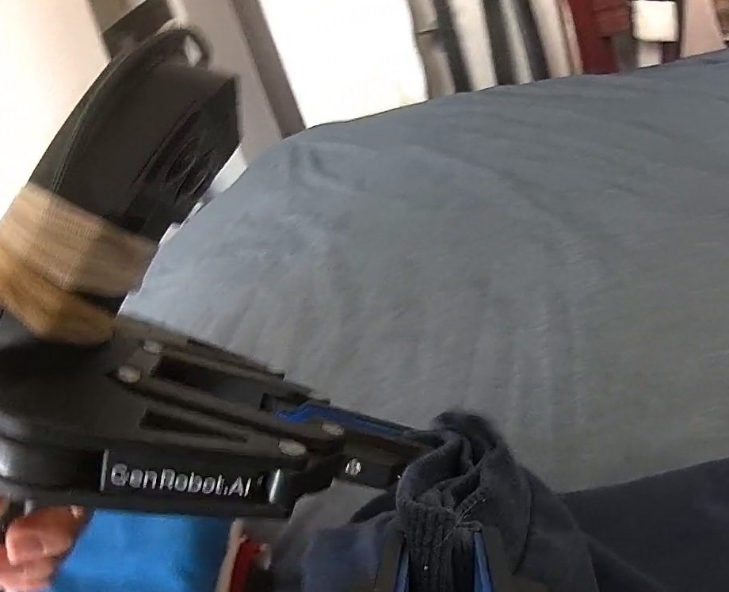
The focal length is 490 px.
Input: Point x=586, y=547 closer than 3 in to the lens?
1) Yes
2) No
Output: 2)
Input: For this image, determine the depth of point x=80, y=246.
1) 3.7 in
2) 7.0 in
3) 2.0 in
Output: 1)
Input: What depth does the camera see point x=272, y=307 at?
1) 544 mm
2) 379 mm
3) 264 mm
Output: 1)
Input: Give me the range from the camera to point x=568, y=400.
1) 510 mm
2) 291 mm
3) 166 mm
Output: 2)
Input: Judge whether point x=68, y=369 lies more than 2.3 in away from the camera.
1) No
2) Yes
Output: 2)
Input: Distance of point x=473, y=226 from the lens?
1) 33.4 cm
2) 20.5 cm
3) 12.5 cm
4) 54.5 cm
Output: 4)
